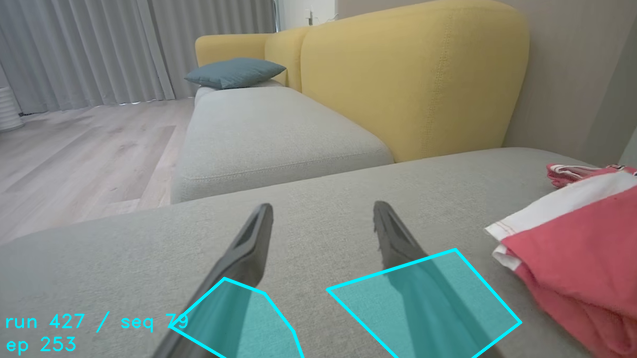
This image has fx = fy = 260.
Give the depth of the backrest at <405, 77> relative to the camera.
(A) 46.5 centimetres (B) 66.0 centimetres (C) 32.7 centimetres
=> (B)
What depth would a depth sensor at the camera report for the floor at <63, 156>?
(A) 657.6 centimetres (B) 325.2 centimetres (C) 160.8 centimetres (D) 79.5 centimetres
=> (C)
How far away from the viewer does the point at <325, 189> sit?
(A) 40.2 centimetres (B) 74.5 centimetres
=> (A)
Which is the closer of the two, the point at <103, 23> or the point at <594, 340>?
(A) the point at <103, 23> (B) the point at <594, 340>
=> (B)
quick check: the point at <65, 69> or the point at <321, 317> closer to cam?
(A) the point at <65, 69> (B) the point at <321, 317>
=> (B)
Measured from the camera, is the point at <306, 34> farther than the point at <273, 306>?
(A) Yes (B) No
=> (A)
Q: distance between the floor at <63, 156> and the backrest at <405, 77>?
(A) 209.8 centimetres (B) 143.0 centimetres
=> (A)
